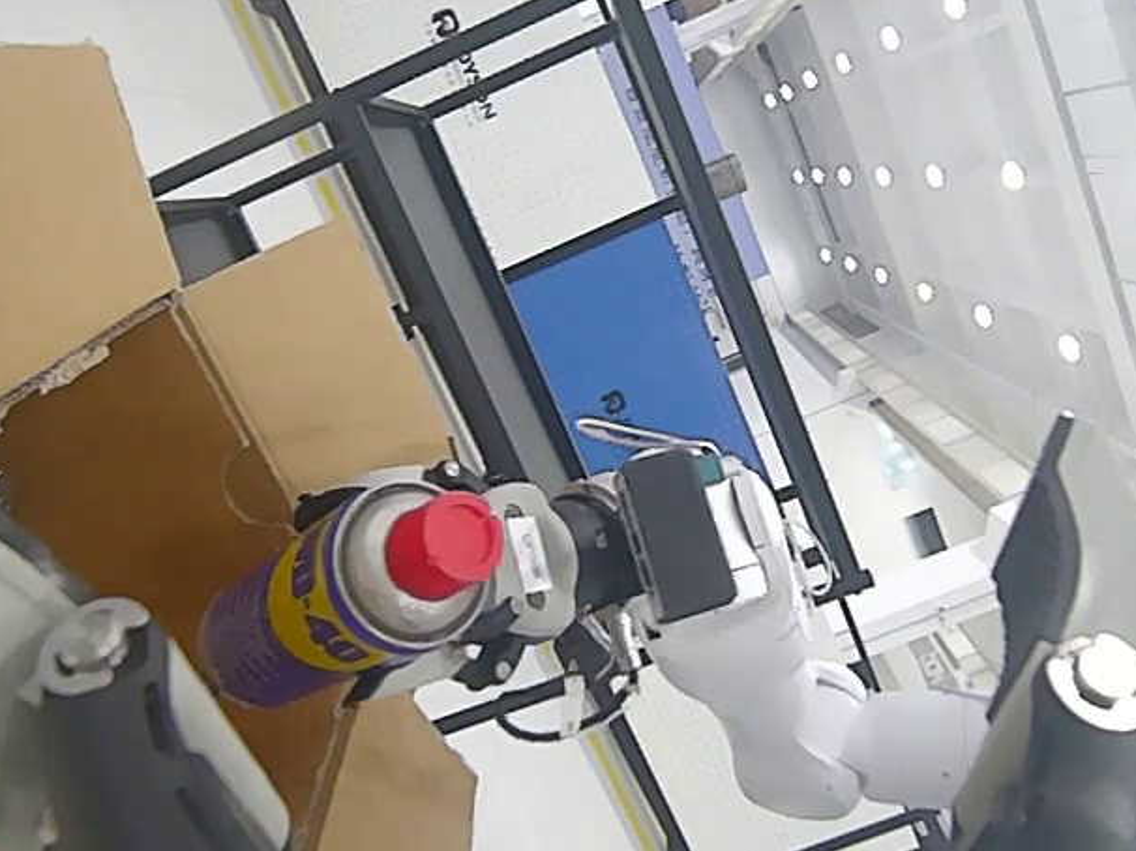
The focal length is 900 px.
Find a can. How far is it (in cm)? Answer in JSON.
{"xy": [390, 574], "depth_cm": 30.9}
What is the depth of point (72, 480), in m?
0.490
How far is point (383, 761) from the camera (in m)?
0.476
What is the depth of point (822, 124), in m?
6.253
